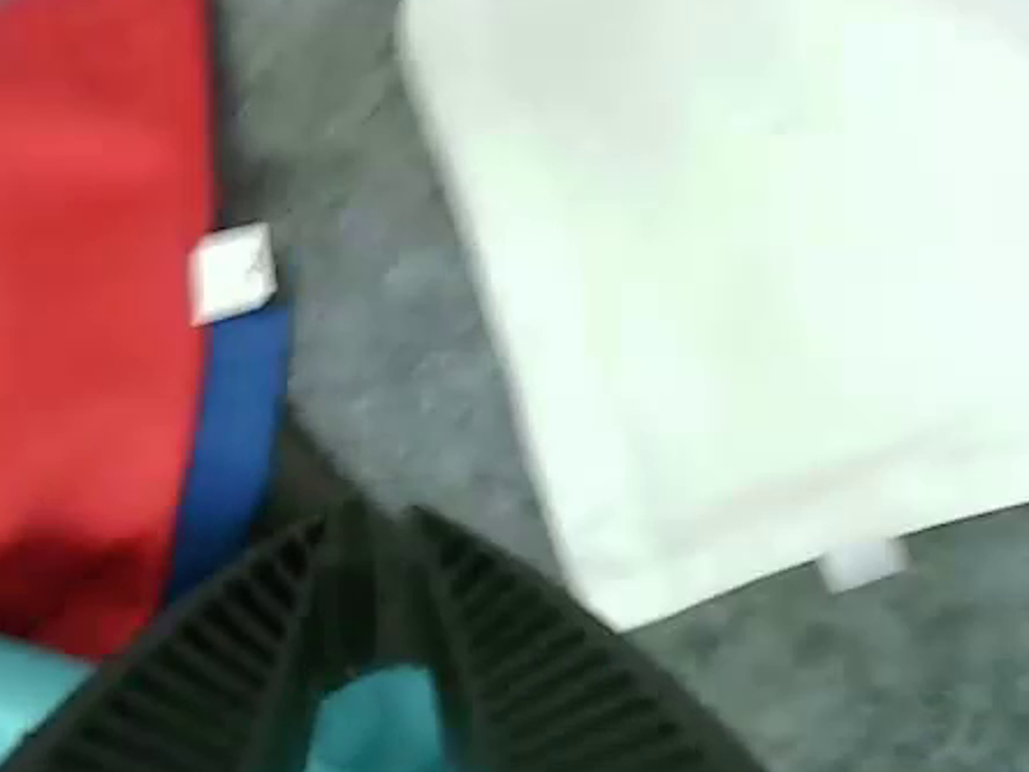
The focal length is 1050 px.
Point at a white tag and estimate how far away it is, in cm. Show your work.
Position in the image: (232, 270)
Edge pixels: (224, 230), (236, 313)
Span in pixels = √((236 - 224)² + (313 - 230)²) = 84 px
Physical span ≈ 1.7 cm
Depth = focal length × physical span / span in pixels = 1050 × 1.7 / 84 = 21.2 cm
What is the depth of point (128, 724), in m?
0.093
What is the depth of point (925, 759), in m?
0.217
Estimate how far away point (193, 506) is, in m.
0.222
